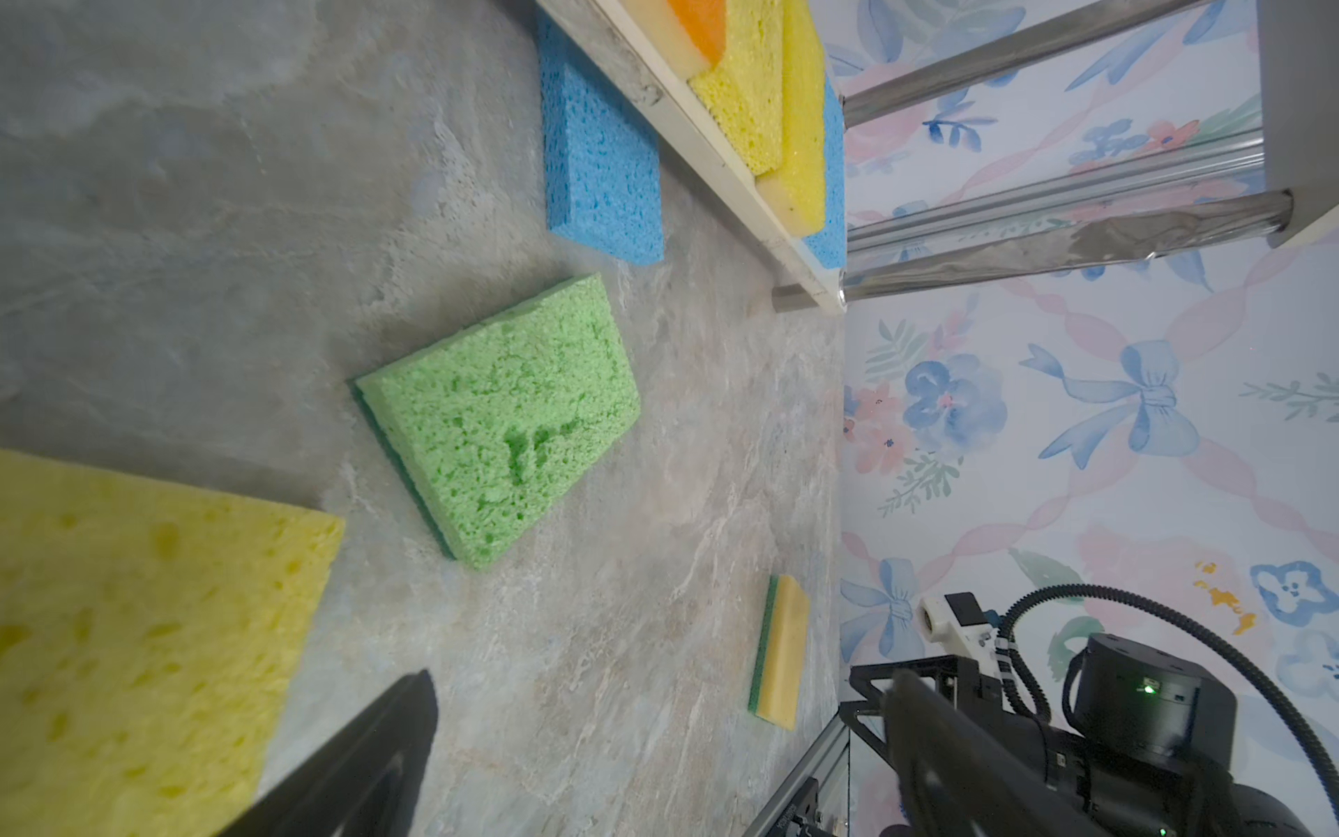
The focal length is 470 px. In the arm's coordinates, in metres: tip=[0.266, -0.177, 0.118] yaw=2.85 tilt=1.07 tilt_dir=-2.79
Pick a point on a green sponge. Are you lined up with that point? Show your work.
Green sponge: at (499, 413)
Spot straight below the gripper: (376, 613)
Gap right in the image ≈ 0.031 m
Gap up in the image ≈ 0.064 m
Image right, in the arm's axes = (cos(yaw), sin(yaw)) = (cos(2.85), sin(2.85)) = (-0.958, 0.287)
Image up, in the arm's axes = (-sin(yaw), cos(yaw)) = (-0.287, -0.958)
Move = gap right * image right + gap up * image up = 0.031 * (-0.958, 0.287) + 0.064 * (-0.287, -0.958) = (-0.048, -0.052) m
Target = tip + move = (0.266, -0.177) + (-0.048, -0.052) = (0.218, -0.229) m
Length of the move = sqrt((-0.048)^2 + (-0.052)^2) = 0.071 m
Lined up (within 0.02 m)? 0.071 >= 0.02, so no
